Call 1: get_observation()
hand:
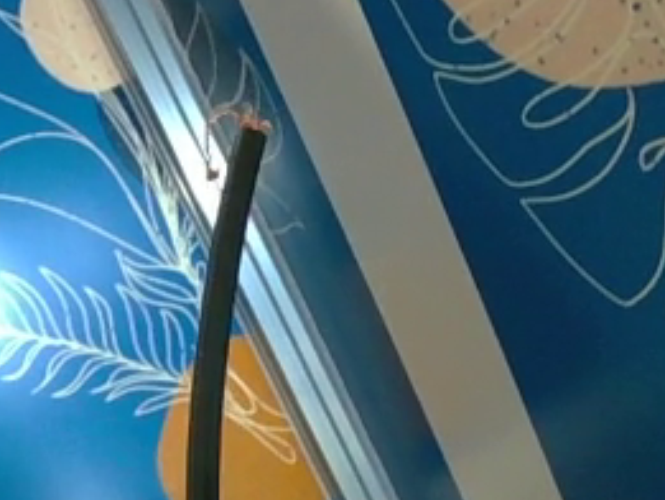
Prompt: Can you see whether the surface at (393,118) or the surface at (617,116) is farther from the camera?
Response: surface at (393,118)

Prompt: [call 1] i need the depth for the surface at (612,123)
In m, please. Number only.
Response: 0.381

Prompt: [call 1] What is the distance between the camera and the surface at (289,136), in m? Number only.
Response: 0.602

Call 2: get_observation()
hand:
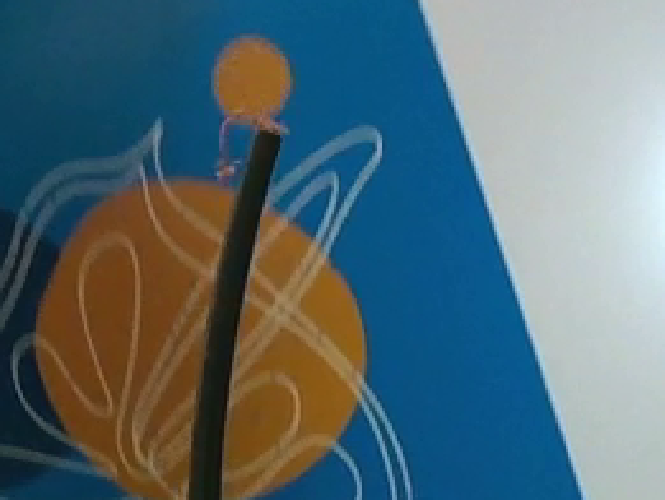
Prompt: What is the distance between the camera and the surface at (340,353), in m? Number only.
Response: 0.455

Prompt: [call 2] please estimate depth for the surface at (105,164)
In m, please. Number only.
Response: 0.453

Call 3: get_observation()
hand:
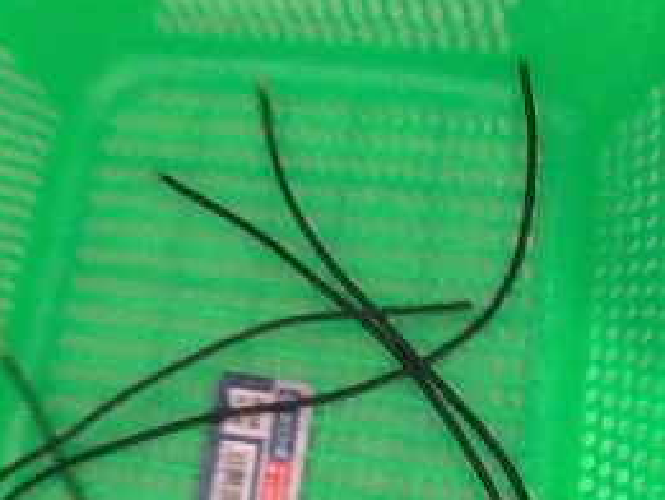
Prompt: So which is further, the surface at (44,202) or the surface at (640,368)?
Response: surface at (44,202)

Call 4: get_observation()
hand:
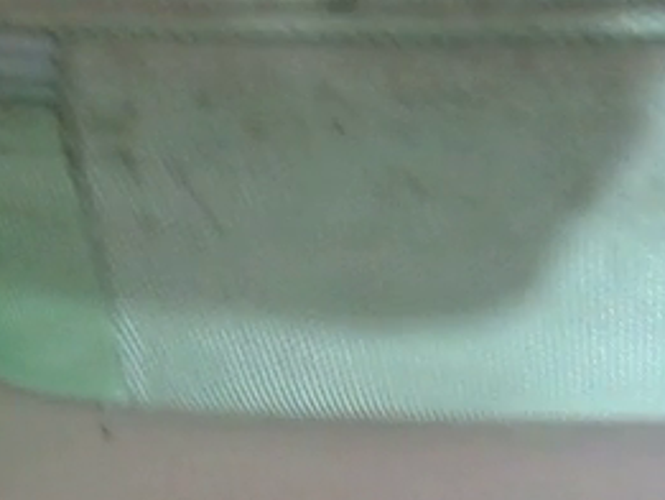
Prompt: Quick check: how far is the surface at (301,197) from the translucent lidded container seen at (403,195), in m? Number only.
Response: 0.014

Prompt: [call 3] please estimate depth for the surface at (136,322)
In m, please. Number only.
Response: 0.368

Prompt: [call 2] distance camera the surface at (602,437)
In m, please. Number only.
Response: 0.444

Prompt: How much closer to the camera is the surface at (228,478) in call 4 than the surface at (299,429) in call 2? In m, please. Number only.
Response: 0.283

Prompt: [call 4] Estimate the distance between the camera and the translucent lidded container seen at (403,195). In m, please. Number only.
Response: 0.143

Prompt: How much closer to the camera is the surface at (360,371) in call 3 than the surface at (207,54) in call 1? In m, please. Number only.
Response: 0.281

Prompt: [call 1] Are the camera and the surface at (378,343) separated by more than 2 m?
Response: Nope.

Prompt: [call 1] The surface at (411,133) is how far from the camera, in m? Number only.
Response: 0.495

